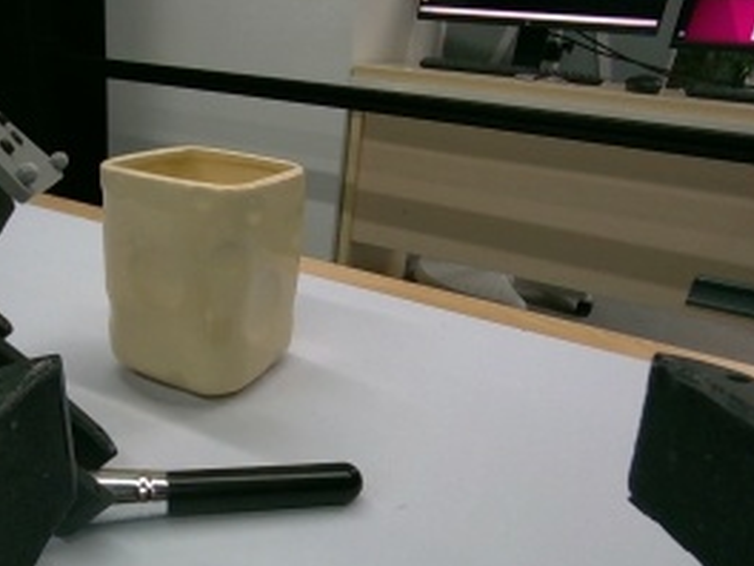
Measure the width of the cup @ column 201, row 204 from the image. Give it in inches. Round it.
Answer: 4 in
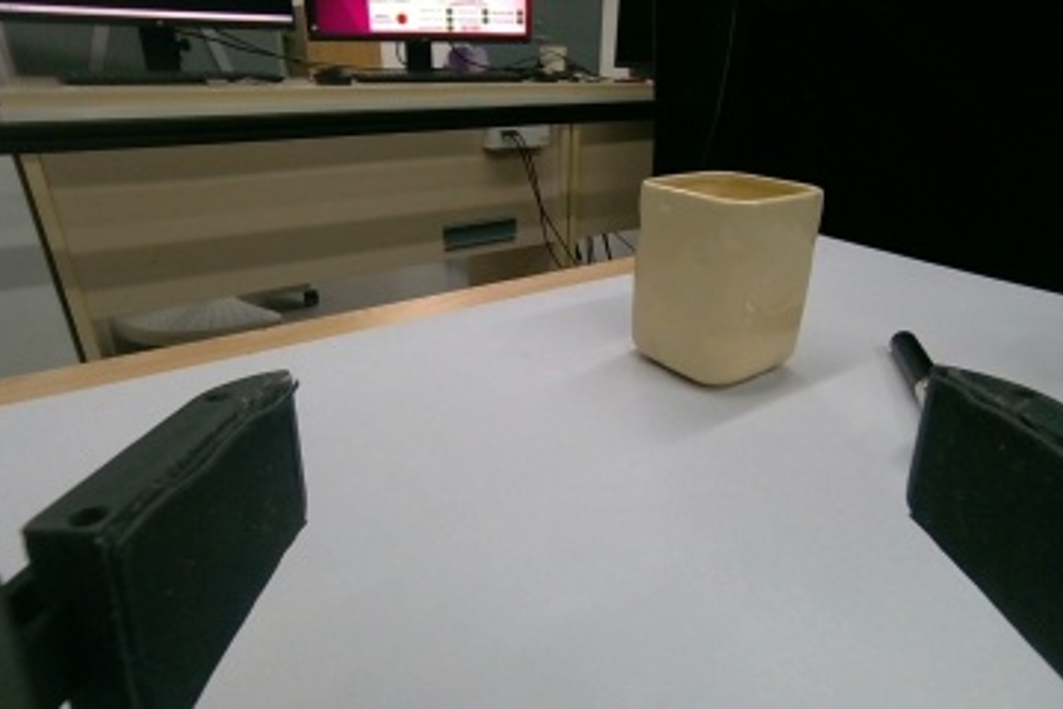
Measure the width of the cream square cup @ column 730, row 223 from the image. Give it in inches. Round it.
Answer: 4 in
